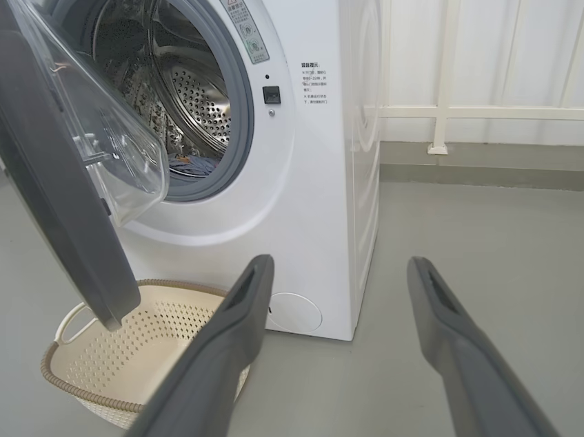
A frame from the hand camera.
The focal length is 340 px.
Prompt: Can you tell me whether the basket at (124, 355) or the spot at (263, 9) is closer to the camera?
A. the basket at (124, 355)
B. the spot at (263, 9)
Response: B.

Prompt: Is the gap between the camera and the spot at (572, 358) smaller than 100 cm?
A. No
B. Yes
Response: B.

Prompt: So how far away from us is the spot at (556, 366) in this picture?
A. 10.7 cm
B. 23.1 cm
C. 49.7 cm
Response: C.

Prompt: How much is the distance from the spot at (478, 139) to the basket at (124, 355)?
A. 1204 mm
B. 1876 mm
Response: A.

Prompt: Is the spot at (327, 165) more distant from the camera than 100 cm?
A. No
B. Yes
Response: A.

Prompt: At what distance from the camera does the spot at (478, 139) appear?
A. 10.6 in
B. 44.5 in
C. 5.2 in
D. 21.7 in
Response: B.

